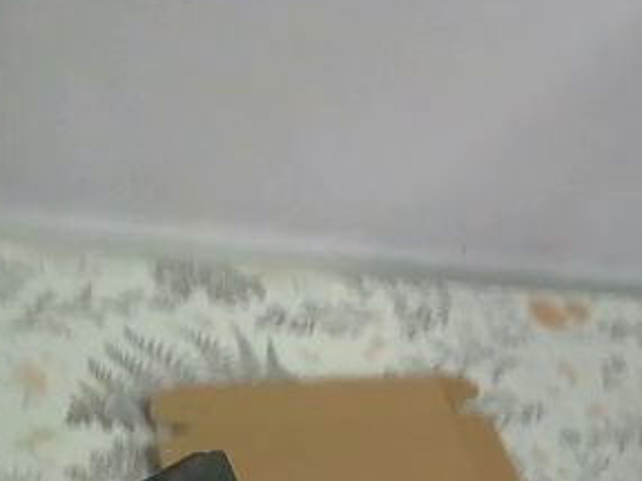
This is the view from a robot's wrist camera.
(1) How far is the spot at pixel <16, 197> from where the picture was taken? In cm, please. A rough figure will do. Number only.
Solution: 67
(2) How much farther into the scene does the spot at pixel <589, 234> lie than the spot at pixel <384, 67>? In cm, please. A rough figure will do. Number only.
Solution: 19
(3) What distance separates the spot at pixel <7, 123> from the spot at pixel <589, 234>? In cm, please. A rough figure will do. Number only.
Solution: 49
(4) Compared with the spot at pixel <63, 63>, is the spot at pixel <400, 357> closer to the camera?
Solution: Nope
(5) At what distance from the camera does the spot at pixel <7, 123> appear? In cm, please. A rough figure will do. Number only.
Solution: 63
